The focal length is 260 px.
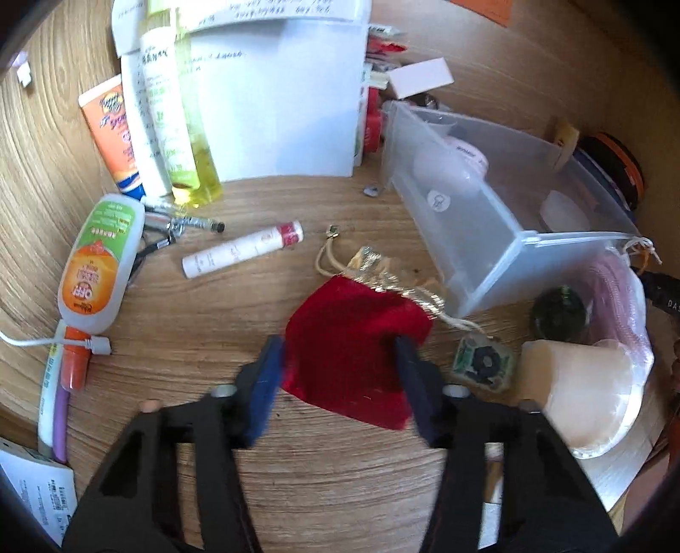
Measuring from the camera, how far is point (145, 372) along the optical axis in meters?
0.115

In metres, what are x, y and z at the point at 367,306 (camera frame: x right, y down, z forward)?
(0.014, 0.015, 0.129)

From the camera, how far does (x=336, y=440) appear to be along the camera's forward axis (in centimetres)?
10.7

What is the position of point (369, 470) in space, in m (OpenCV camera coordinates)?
(0.014, 0.092, 0.098)

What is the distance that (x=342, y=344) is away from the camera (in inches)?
4.72

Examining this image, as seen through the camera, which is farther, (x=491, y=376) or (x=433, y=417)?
(x=491, y=376)

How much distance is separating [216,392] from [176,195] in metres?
0.188

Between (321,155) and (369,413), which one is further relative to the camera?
(321,155)

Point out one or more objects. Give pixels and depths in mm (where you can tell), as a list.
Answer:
- wooden bench [238,315]: 144 mm
- white lip-balm tube [242,254]: 163 mm
- cream-coloured cup [582,396]
- orange-and-green bottle [100,264]
- red velvet pouch [357,340]: 120 mm
- small patterned square packet [483,368]: 119 mm

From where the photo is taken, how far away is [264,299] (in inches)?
5.97

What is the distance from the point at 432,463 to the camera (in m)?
0.100

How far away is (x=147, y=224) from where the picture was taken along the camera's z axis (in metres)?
0.169

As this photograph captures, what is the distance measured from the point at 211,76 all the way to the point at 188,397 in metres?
0.225

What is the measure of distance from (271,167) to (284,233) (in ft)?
0.309

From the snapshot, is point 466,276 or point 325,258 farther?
point 325,258

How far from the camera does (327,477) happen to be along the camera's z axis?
95 mm

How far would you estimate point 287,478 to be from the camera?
93 millimetres
